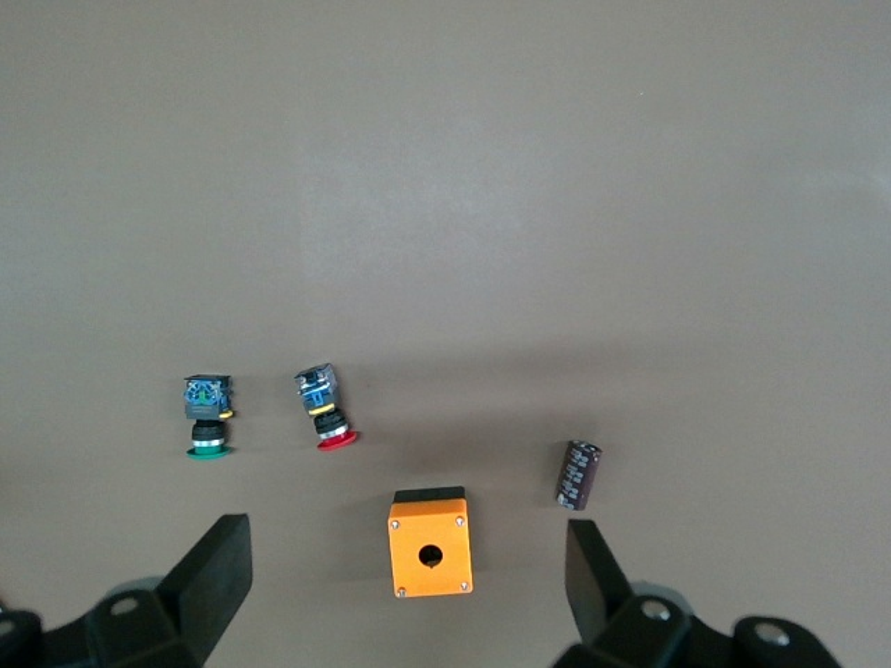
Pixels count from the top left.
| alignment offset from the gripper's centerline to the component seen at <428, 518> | 5 millimetres left and 140 millimetres down |
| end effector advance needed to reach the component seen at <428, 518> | 305 millimetres |
